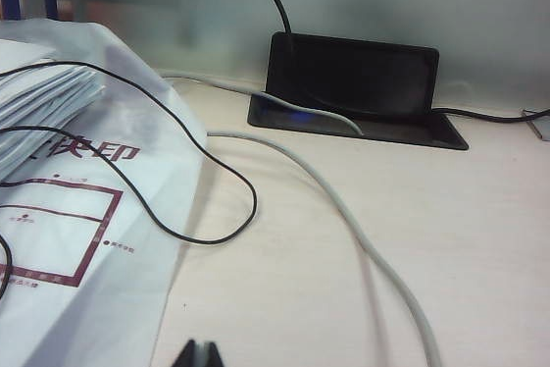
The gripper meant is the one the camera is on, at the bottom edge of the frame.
estimated depth of the plastic bag @ (50, 258): 11.3 inches
lateral gap from the fingertips to the plastic bag @ (50, 258): 4.6 inches left
